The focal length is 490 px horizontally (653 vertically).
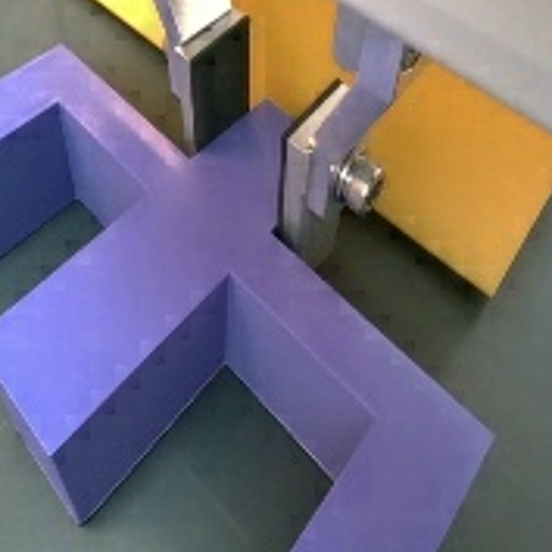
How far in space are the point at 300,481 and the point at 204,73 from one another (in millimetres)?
91

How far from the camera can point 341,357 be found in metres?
0.110

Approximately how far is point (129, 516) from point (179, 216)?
0.058 meters

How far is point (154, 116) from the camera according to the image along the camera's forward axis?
0.632 feet

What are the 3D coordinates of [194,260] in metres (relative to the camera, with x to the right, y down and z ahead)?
(-0.020, -0.003, 0.119)

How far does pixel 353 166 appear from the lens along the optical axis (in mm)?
119

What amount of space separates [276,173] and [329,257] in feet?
0.123

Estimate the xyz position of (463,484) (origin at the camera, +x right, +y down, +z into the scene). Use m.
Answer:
(0.037, 0.031, 0.097)

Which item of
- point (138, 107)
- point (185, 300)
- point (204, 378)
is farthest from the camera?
point (138, 107)

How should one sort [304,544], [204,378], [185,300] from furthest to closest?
[204,378]
[185,300]
[304,544]

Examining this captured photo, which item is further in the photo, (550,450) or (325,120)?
(550,450)

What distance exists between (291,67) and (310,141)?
0.060 metres

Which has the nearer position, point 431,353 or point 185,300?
point 185,300

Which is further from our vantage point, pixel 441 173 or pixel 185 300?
pixel 441 173

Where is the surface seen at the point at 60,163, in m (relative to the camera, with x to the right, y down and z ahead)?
(-0.070, -0.028, 0.154)

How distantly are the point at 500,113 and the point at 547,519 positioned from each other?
8.0cm

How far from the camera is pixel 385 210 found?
0.565ft

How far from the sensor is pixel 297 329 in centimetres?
11.2

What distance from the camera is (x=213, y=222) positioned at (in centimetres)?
12.6

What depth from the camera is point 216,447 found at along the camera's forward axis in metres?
0.128

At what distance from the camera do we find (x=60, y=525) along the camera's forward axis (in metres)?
0.113

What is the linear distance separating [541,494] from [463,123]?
78mm

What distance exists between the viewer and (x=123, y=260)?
11.7cm
